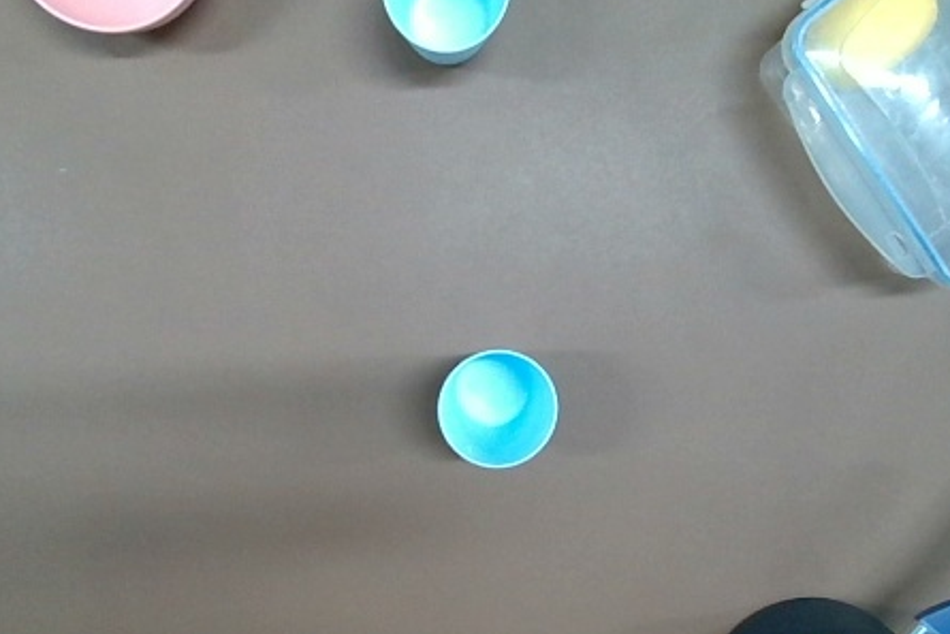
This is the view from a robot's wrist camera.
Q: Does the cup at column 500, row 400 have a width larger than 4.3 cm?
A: yes
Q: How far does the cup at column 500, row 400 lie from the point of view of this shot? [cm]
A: 60.9
